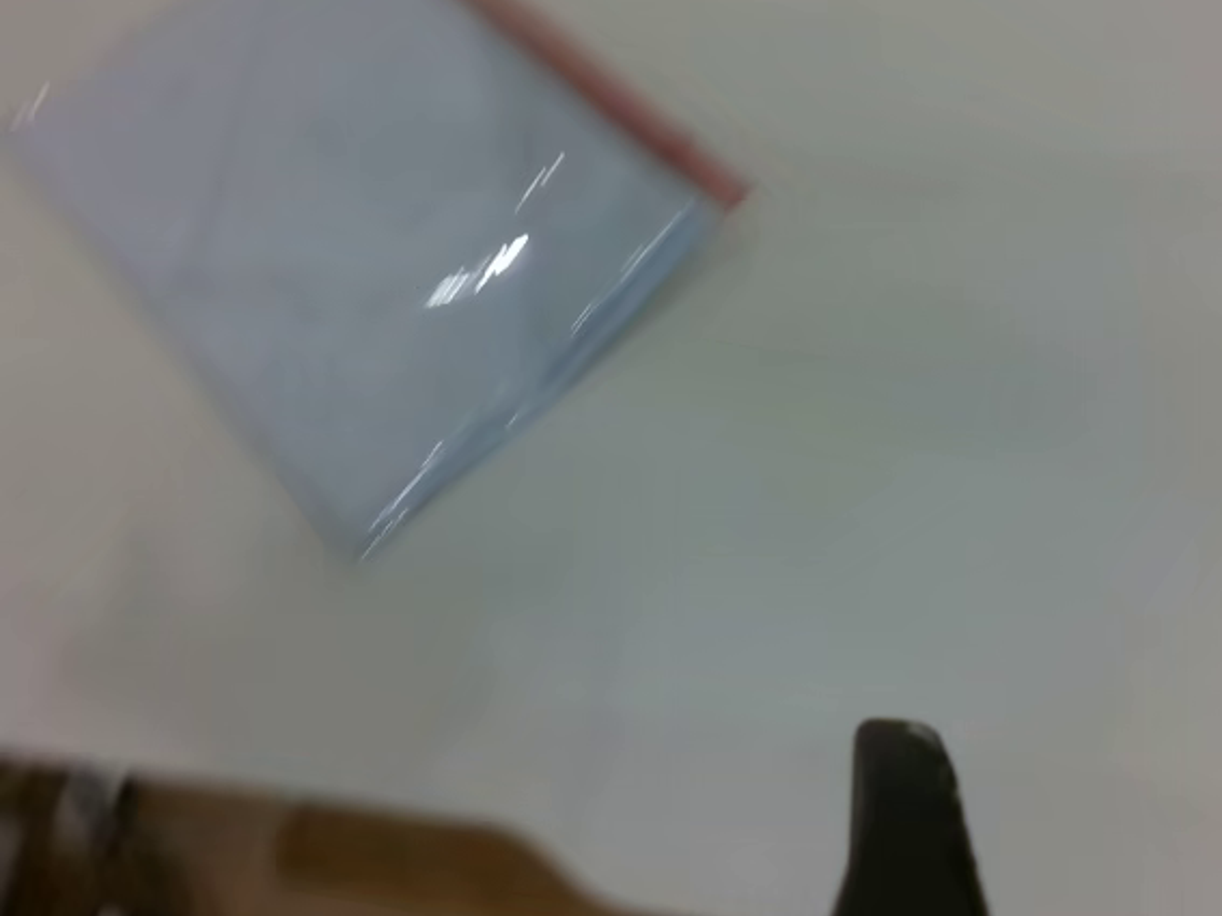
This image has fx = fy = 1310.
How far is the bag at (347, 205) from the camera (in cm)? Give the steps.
Physical size ≈ 23.3 cm
Endpoints: (176, 346), (562, 31)
Apparent size = √((562 - 176)² + (346 - 31)²) = 498 px
Depth = focal length × physical size / apparent size = 1310 × 23.3 / 498 = 61.3 cm
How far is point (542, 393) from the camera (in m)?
0.57
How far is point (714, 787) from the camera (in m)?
0.50
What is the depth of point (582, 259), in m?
0.59
